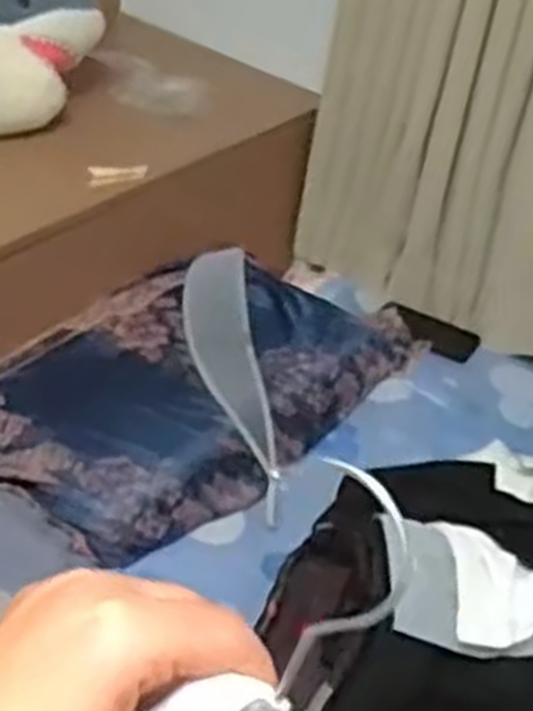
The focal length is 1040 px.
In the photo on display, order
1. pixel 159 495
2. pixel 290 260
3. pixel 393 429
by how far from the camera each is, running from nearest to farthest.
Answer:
1. pixel 159 495
2. pixel 393 429
3. pixel 290 260

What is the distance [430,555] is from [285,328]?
1.781ft

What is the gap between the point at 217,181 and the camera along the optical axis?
5.310 ft

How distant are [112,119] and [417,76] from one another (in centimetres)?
45.0

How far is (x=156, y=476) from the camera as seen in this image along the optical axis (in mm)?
1210

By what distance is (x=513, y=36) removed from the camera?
1.401 meters

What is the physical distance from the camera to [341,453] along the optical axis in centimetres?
134.9

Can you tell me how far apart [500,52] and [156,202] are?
1.724 feet

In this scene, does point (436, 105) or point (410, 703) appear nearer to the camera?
point (410, 703)

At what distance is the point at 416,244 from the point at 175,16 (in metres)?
0.651

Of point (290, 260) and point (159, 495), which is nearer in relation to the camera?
point (159, 495)

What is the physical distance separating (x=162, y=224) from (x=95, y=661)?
4.451 ft

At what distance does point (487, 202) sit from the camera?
1532 mm

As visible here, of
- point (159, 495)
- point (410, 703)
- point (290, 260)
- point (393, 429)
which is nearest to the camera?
point (410, 703)

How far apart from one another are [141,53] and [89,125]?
0.272 m

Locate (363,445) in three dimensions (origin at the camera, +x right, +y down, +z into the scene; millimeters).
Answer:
(124, 118, 1368)

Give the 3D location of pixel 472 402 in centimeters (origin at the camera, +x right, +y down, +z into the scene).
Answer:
(28.7, 6.7, 149.5)

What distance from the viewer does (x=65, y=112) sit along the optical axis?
5.034 ft

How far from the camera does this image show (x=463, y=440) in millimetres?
1421

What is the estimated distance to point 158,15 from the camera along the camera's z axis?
1902mm

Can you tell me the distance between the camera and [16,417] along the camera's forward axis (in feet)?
4.070

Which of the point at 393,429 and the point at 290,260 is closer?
the point at 393,429

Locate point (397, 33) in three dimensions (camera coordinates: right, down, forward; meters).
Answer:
(0.176, -0.438, 1.466)
